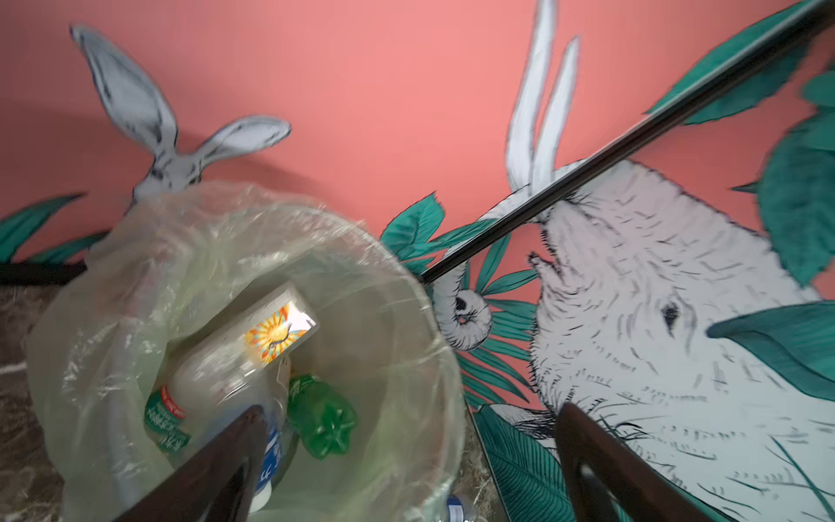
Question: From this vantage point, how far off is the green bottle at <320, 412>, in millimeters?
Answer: 325 mm.

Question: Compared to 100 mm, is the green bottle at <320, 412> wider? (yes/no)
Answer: No.

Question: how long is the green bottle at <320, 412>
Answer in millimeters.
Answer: 103 mm.

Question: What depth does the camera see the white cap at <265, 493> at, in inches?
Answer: 11.7 in.

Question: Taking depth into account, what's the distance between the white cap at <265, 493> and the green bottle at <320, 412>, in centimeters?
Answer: 8.4 cm.

